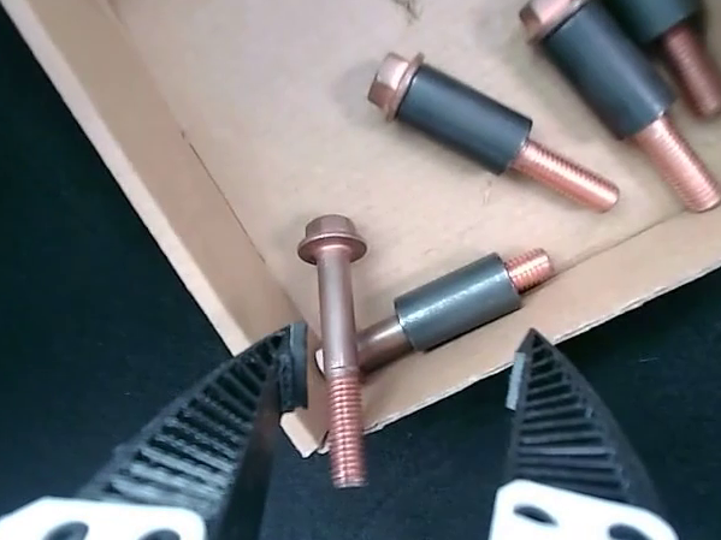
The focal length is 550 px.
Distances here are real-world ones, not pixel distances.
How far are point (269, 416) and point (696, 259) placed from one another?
0.122 m

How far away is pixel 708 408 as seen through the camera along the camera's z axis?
18.8 centimetres

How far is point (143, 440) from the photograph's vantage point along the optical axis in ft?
0.307

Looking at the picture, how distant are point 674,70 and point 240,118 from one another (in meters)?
0.135

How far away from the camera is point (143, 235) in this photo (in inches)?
7.47

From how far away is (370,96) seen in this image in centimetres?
16.9

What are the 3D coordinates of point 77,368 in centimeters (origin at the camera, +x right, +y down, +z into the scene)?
(-10.5, 3.7, 20.1)

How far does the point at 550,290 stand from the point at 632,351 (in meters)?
0.038

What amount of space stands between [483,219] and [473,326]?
3.5 cm

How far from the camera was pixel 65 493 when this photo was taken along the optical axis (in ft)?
0.694

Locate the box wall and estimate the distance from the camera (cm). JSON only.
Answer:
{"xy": [157, 191], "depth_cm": 15.0}

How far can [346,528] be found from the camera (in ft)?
0.694

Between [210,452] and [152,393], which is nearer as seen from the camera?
[210,452]

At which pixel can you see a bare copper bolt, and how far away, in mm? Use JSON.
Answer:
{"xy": [334, 349], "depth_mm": 159}

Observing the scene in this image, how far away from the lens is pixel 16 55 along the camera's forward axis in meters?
0.181

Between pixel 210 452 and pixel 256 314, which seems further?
pixel 256 314

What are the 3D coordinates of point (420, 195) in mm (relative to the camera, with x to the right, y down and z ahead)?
(20, -25, 181)

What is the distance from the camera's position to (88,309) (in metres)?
0.196

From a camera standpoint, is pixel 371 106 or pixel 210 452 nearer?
pixel 210 452
